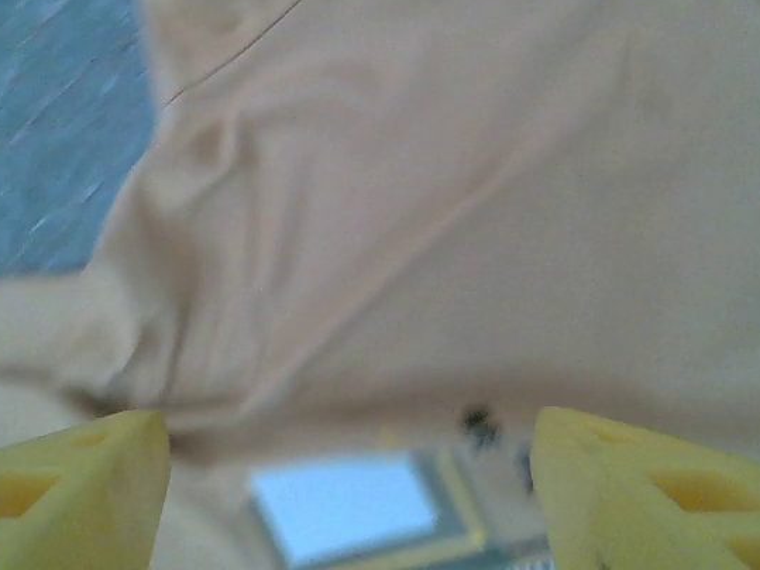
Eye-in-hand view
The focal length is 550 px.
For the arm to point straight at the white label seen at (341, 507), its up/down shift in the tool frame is 3.7 in down.
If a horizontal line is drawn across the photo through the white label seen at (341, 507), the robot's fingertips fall above it.
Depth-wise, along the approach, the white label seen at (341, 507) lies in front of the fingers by 2.3 in.
